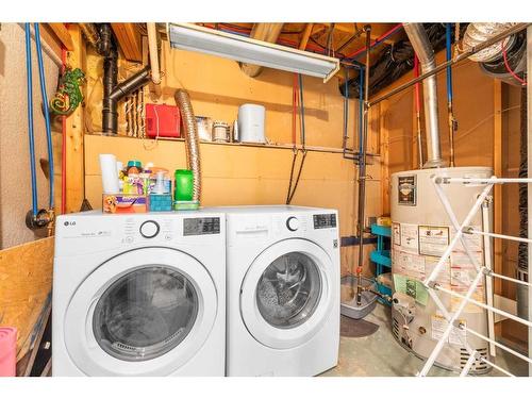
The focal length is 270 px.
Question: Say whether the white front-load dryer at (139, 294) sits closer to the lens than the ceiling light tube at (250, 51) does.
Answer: Yes

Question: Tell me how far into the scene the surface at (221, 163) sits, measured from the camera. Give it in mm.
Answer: 2141 mm

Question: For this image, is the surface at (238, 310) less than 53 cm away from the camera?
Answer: No

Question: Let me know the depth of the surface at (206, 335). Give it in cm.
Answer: 119 cm

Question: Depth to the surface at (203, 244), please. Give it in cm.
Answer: 119 cm

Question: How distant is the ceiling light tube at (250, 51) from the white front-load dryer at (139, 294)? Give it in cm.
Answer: 135 cm

